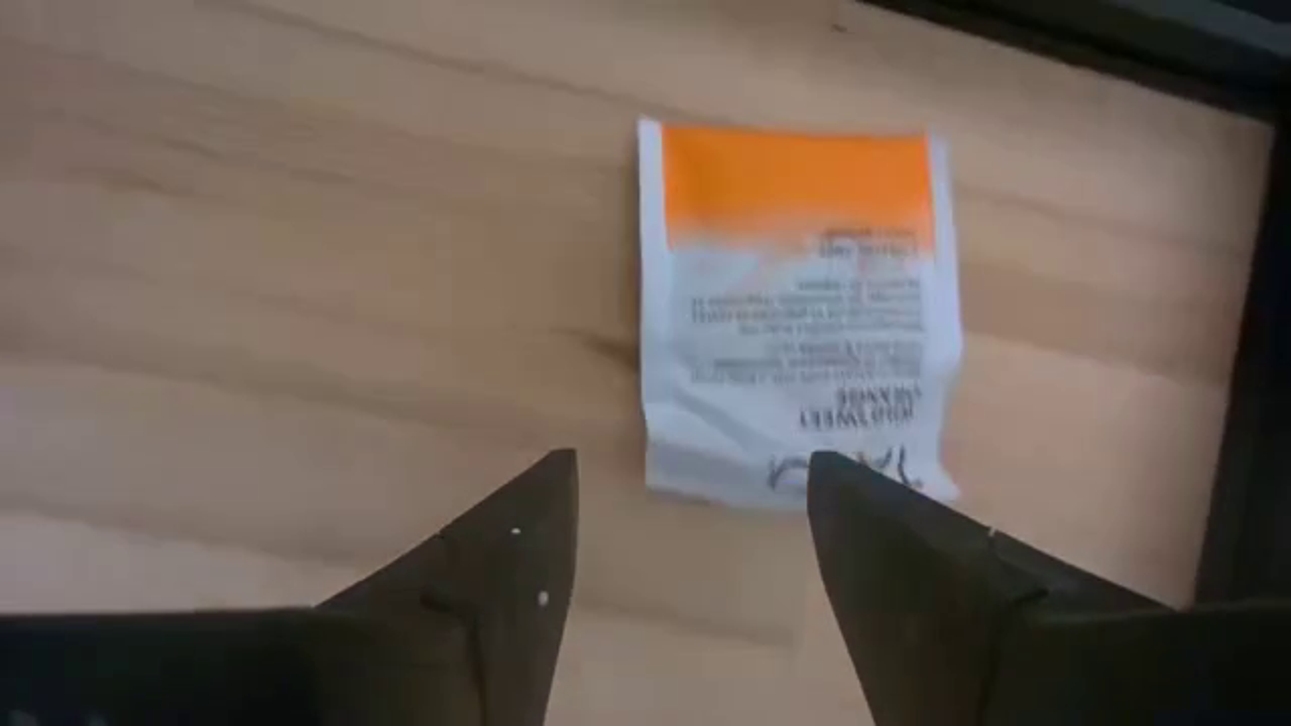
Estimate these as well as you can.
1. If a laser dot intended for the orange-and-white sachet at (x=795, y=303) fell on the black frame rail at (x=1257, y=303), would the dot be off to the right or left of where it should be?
right
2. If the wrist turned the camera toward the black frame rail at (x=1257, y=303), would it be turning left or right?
right
